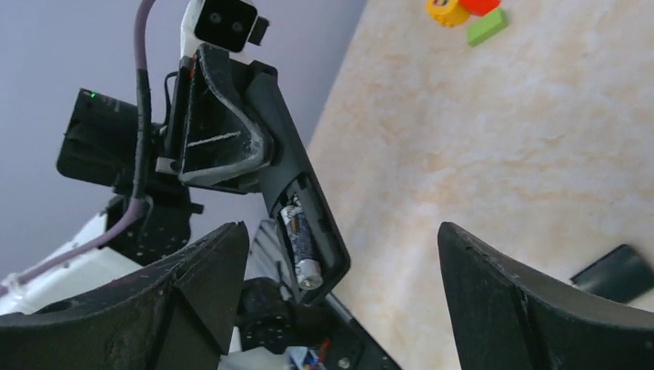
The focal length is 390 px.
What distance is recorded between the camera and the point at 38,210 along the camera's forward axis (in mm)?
656

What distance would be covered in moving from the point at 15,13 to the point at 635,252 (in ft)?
2.60

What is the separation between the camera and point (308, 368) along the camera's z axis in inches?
23.69

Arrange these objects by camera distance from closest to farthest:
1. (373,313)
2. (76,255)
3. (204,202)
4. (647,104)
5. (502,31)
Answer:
(647,104)
(76,255)
(502,31)
(373,313)
(204,202)

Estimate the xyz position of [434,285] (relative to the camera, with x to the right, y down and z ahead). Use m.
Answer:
(0.127, 0.118, 0.459)

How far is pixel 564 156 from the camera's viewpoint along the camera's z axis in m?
0.37

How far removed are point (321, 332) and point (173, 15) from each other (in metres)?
0.56

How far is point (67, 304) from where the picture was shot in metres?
0.08

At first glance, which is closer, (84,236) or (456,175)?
(84,236)

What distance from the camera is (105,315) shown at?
0.07 metres

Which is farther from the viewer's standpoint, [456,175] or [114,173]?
[456,175]

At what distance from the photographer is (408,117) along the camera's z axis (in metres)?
0.57

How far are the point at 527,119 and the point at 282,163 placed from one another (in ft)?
1.04

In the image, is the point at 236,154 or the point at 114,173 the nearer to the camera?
the point at 236,154

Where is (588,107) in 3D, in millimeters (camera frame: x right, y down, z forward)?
(254, -75, 361)

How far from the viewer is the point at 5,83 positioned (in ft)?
1.92

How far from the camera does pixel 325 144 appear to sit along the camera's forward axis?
2.407 feet

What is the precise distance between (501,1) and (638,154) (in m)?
0.27

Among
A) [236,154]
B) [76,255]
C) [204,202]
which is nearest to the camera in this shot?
[236,154]

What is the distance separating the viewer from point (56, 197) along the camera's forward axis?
662 mm

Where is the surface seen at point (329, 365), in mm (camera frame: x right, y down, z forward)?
(5, 254, 558)

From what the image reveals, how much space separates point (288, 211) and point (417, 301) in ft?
1.07

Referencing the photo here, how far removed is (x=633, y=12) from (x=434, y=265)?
0.33 m
